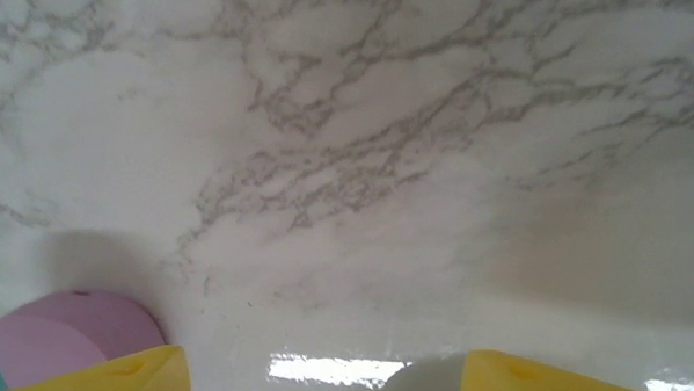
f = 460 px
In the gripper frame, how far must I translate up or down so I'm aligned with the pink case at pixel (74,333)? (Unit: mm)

24 down

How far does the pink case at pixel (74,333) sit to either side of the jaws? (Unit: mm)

75 left

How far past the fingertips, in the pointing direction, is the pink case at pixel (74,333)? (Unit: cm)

3.4

